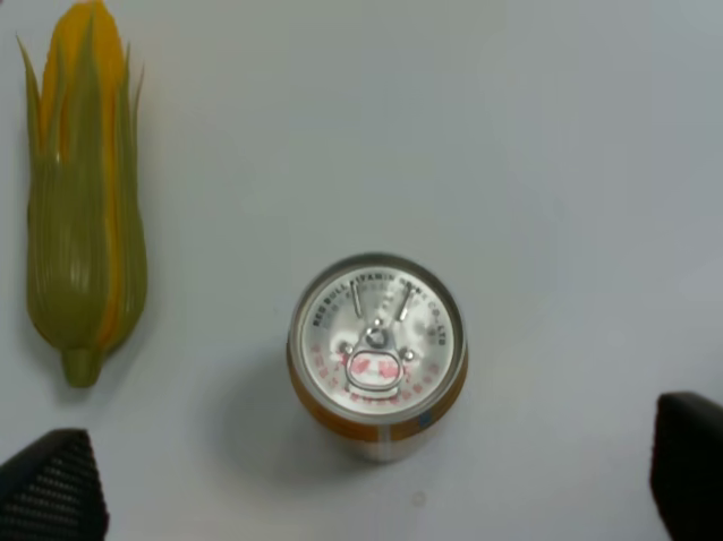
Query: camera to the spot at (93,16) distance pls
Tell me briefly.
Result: Looks like 32.4 centimeters.
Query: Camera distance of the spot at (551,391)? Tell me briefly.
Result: Depth: 28.6 centimeters.
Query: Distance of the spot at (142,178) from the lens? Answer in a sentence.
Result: It's about 33.2 centimeters away.
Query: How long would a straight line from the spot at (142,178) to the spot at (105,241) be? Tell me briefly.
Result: Roughly 6.3 centimeters.
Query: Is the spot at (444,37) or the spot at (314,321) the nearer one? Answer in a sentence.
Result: The nearer one is the spot at (314,321).
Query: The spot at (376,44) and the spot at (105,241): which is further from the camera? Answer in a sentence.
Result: The spot at (376,44) is the more distant one.
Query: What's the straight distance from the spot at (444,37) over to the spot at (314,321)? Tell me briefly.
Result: Estimated: 21.1 centimeters.
